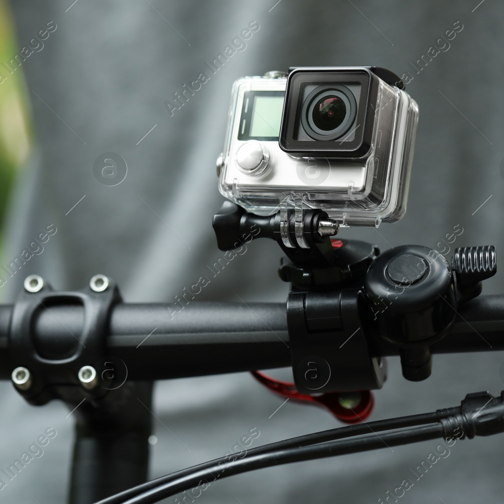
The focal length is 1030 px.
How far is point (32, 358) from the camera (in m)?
0.44
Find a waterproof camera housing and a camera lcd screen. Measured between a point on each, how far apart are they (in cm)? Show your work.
Waterproof camera housing: at (320, 144), depth ≈ 37.7 cm
Camera lcd screen: at (261, 115), depth ≈ 39.9 cm
Gap across the image ≈ 2.5 cm
Depth gap = 39.9 - 37.7 = 2.2 cm
Distance = sqrt(gap across the image^2 + depth gap^2) = sqrt(2.5^2 + 2.2^2) = 3.3 cm
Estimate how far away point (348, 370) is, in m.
0.40
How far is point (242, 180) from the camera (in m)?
0.39
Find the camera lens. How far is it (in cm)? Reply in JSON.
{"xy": [328, 112], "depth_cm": 38.4}
